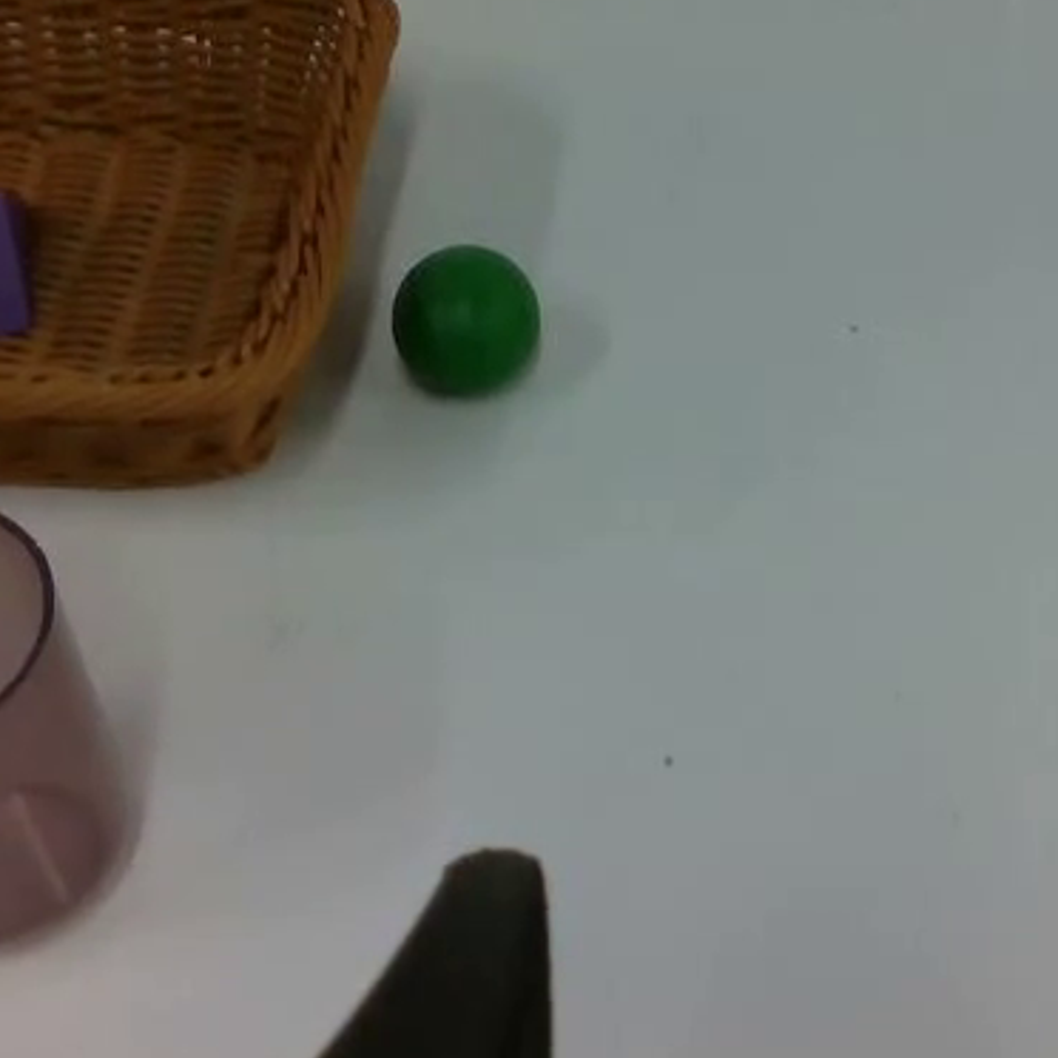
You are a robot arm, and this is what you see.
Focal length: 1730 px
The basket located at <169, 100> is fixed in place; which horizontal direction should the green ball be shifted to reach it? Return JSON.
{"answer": "left"}
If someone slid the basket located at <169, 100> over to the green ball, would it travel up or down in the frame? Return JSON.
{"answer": "down"}
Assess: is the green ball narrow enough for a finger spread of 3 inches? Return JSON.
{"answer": true}
